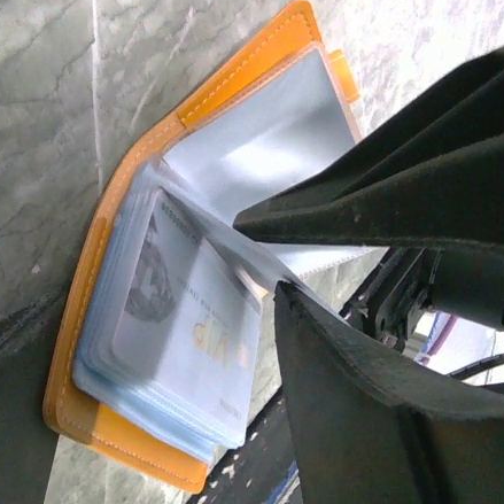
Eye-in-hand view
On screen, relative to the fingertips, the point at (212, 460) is lower.
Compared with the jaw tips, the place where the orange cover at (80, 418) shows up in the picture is lower.
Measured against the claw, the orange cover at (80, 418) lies left.
